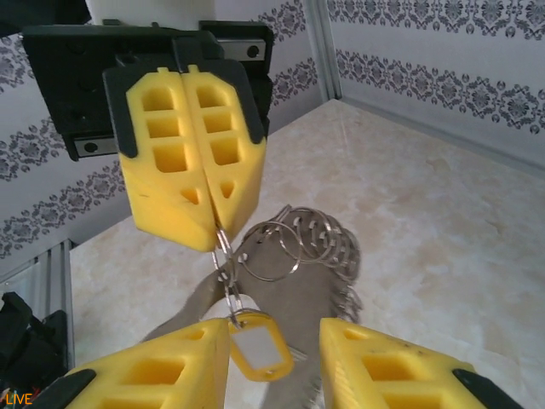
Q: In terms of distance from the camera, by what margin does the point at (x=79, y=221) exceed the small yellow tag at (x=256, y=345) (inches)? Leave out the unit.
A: 23.9
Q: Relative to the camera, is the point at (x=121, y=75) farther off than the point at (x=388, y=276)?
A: No
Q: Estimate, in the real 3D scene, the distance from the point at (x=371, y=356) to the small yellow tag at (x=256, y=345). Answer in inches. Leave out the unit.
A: 2.5
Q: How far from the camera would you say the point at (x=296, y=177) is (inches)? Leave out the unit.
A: 25.9
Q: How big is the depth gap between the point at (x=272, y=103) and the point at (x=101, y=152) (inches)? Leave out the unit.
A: 26.1
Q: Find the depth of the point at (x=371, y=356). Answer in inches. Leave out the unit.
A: 2.8
